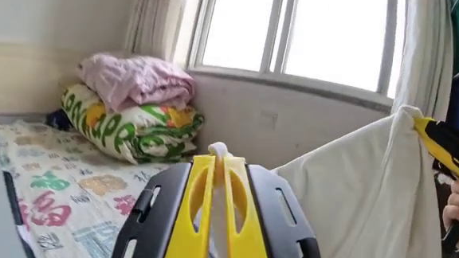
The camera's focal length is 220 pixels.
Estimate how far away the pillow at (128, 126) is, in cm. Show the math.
Physical span ≈ 35.4 cm
Opposite edges: (121, 159), (133, 106)
Apparent span = √((133 − 121)² + (159 − 106)²) = 54 px
Distance = focal length × physical span ÷ apparent span = 220 × 35.4 ÷ 54 = 144.2 cm
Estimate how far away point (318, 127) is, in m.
1.320
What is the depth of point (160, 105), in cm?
156.5
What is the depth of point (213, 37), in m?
2.099
